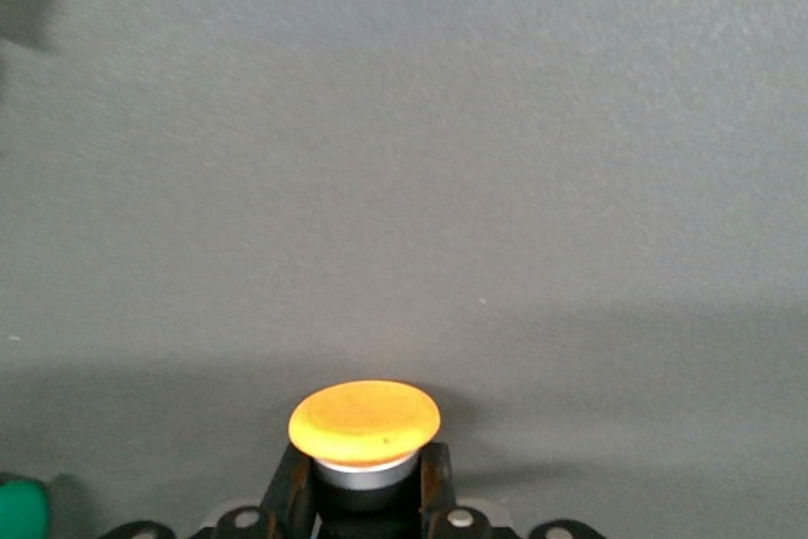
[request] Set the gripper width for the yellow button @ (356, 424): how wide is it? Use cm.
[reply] 3.9
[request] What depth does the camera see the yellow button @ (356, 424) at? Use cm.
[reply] 14.7
